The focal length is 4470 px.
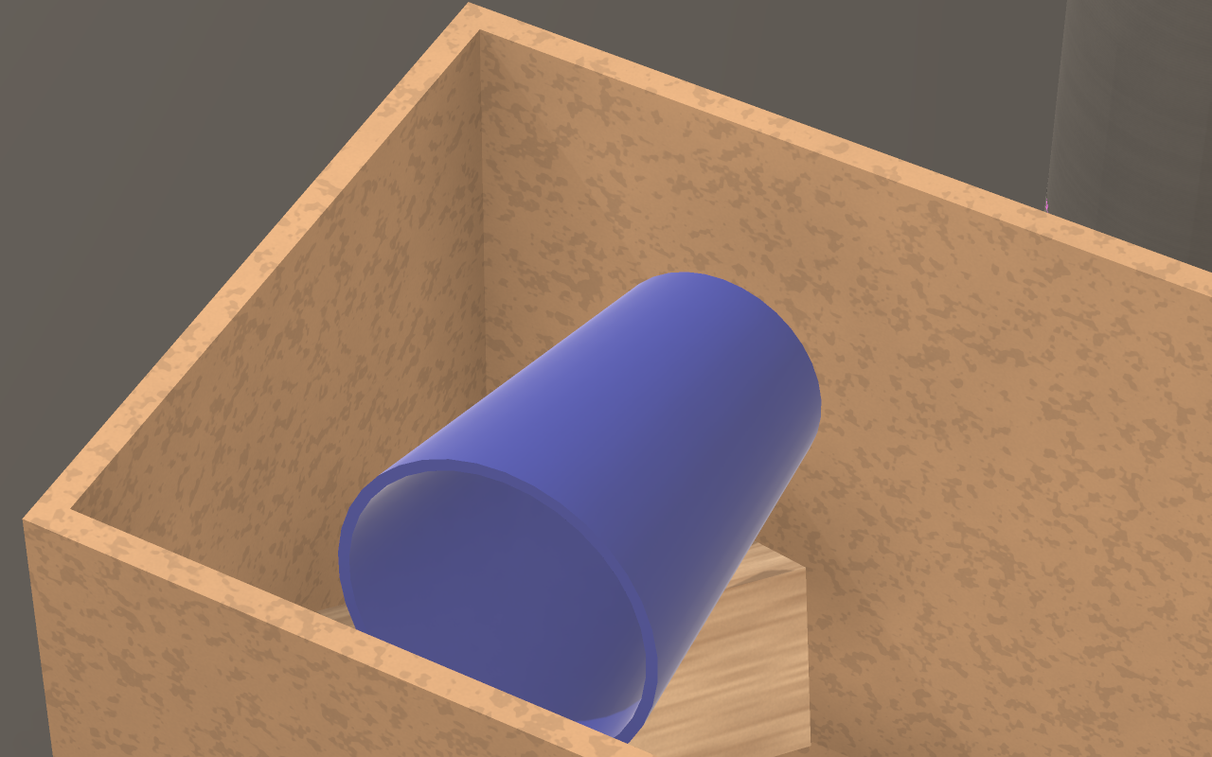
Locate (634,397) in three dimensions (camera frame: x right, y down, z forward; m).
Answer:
(0.007, 0.004, 1.023)

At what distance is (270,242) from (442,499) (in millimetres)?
73

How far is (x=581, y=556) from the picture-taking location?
107.9 centimetres

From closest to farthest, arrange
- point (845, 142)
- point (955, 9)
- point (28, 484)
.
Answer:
point (845, 142) < point (28, 484) < point (955, 9)

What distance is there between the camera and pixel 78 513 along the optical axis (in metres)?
0.995

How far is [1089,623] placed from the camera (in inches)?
44.96

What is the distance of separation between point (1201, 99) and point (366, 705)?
263 millimetres

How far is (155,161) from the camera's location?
139.8cm

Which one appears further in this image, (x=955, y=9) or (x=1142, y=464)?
(x=955, y=9)

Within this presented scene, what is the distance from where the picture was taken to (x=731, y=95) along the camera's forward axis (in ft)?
4.664

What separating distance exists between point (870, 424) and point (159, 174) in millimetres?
341

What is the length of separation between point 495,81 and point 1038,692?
21.6cm

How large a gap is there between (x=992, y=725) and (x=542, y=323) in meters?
0.161

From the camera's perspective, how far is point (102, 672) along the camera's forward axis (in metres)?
1.018

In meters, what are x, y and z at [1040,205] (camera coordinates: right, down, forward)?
(0.135, -0.054, 1.387)

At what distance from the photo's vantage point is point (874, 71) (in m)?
1.430

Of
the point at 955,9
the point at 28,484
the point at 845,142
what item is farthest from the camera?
the point at 955,9

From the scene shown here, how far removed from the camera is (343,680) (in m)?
0.973

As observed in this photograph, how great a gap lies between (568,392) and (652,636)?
6.4 cm

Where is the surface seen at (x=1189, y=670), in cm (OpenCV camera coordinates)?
(14.8, 7.4, 113.5)

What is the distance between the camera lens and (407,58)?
1433 mm

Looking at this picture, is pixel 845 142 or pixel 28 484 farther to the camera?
pixel 28 484
